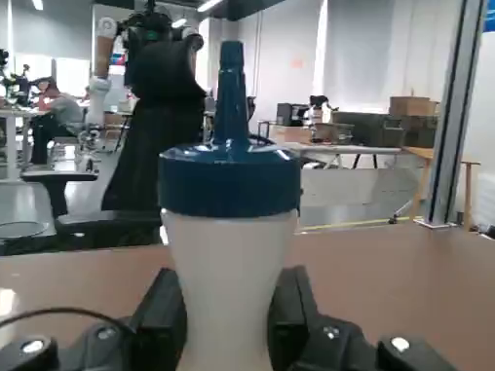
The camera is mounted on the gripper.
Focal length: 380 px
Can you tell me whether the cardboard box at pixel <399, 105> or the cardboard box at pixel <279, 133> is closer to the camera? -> The cardboard box at pixel <279, 133>.
